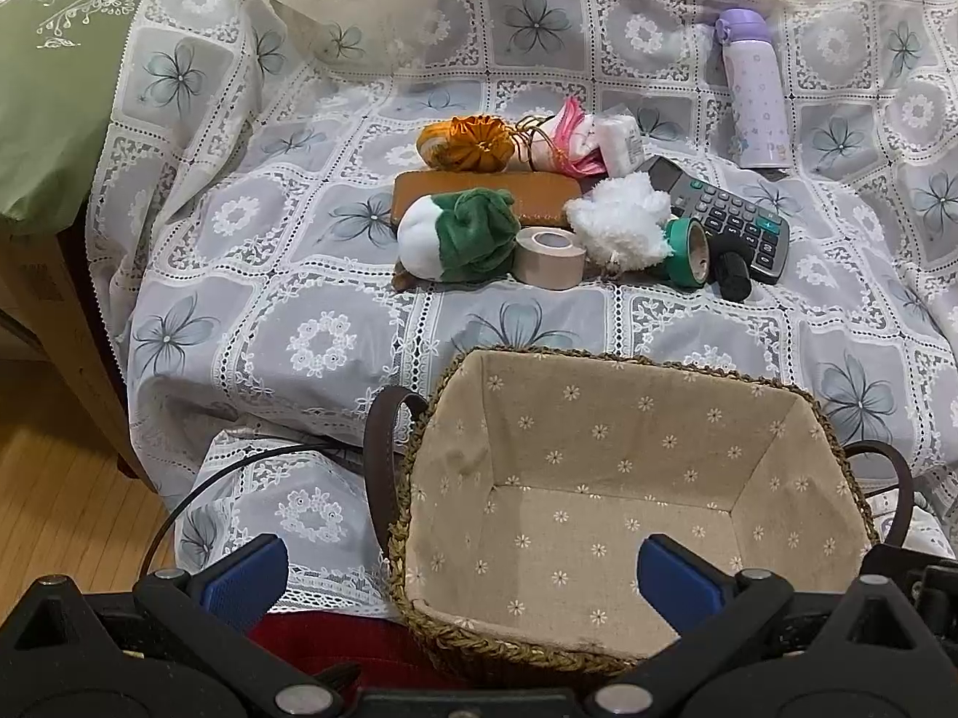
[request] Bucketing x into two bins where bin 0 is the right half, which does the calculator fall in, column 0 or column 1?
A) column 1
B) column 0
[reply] B
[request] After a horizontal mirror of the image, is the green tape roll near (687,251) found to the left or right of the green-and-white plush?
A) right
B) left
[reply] B
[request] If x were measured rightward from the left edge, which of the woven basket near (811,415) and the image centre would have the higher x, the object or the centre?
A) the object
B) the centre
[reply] A
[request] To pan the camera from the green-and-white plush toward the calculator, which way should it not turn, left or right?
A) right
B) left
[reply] B
